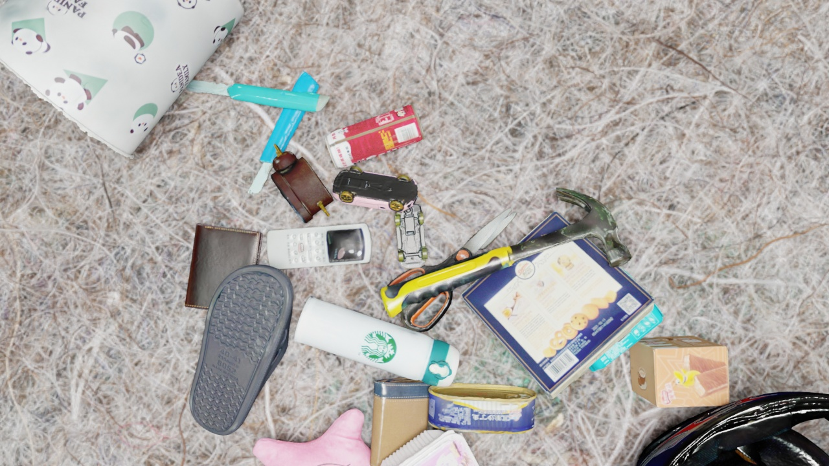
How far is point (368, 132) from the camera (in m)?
0.810
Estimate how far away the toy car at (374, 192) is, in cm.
83.8
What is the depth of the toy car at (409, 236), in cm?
84.2
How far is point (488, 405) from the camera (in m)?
0.793
